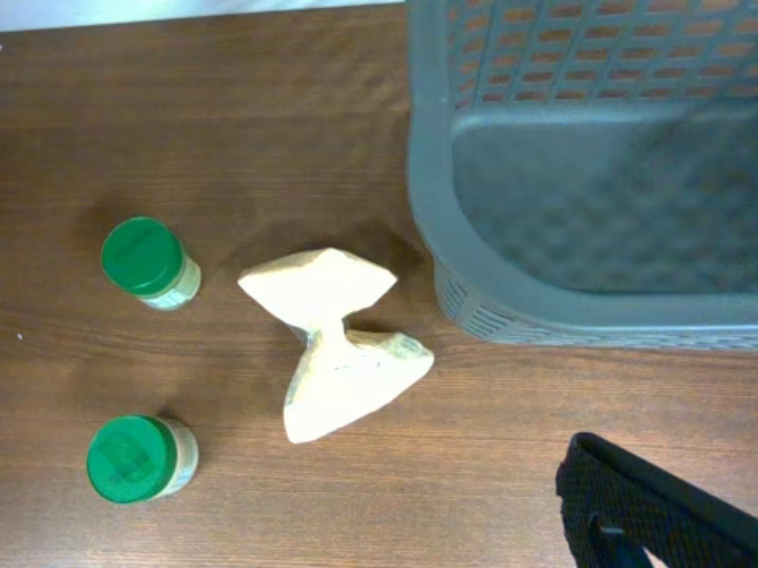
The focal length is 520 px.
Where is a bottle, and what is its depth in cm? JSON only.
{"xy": [150, 267], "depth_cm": 43.9}
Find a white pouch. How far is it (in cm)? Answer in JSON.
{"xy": [311, 286], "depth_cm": 44.1}
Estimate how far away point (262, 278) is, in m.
0.46
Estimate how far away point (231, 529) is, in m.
0.45
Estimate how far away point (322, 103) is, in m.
0.56
